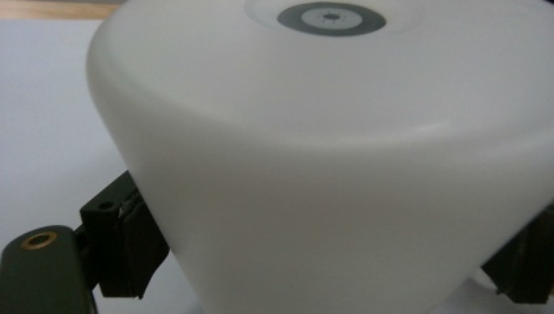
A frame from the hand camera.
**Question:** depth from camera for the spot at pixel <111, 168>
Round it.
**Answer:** 7 in.

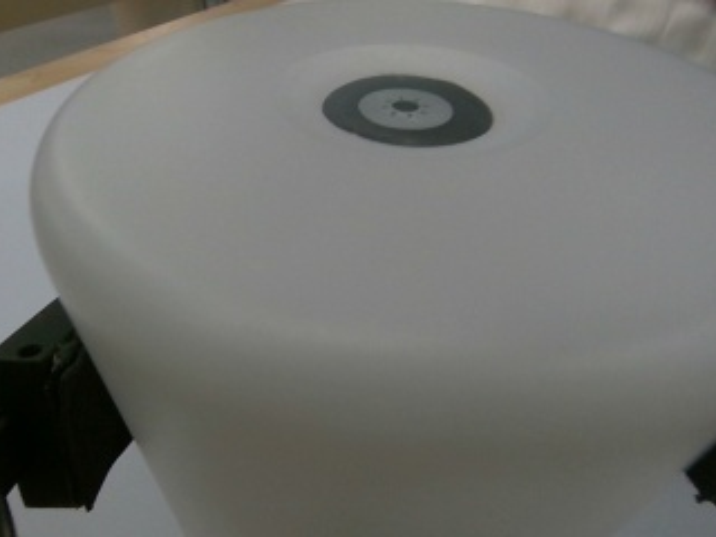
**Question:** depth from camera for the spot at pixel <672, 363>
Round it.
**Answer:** 2 in.

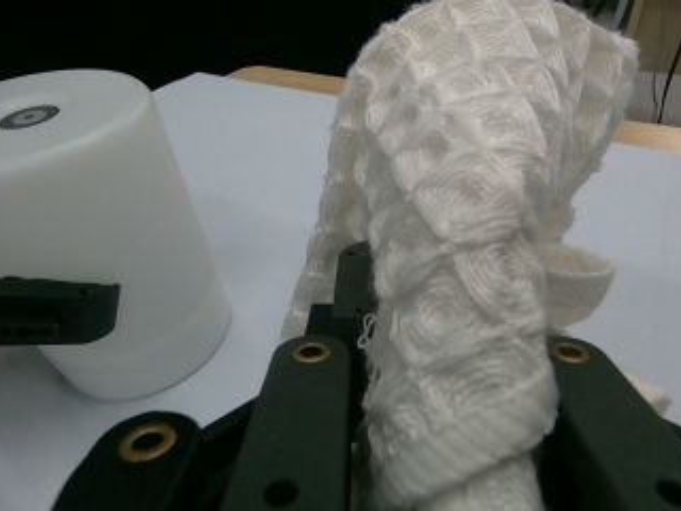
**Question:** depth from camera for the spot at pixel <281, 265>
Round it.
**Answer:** 11 in.

